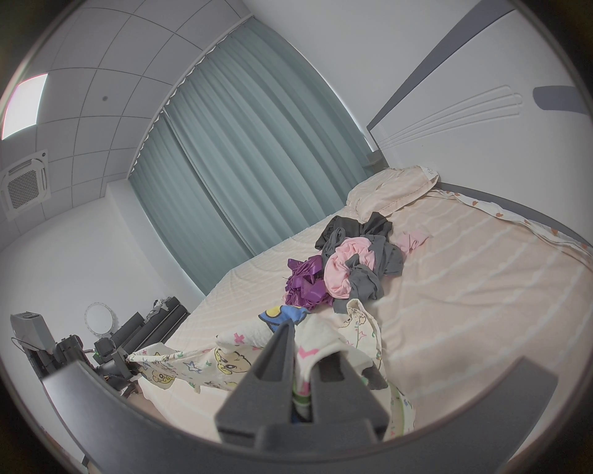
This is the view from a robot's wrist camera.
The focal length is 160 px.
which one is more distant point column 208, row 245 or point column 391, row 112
point column 208, row 245
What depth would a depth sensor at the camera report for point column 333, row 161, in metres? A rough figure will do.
1.5
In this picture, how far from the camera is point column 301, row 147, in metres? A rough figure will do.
1.4
